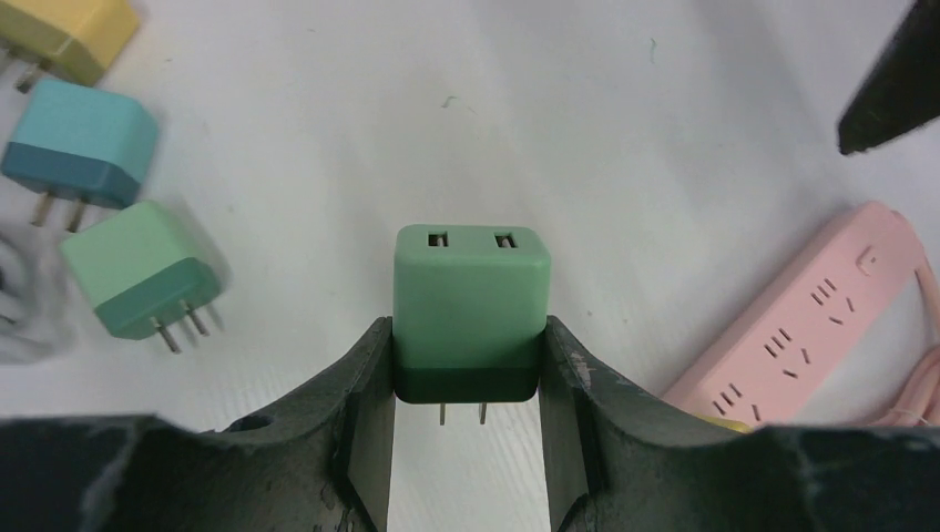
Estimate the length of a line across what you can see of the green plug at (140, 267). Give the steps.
Physical size ≈ 4.8 cm
Edge pixels: (112, 216), (170, 322)
Size in the image = √((170 - 112)² + (322 - 216)²) = 121 px
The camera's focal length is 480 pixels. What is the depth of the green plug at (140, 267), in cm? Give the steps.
Distance = focal length × physical size / size in the image = 480 × 4.8 / 121 = 19.0 cm
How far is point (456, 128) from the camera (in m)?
0.26
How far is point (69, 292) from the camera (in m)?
0.21
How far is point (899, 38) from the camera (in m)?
0.13
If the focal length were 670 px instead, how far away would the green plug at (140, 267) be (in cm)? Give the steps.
Distance = focal length × physical size / size in the image = 670 × 4.8 / 121 = 26.6 cm
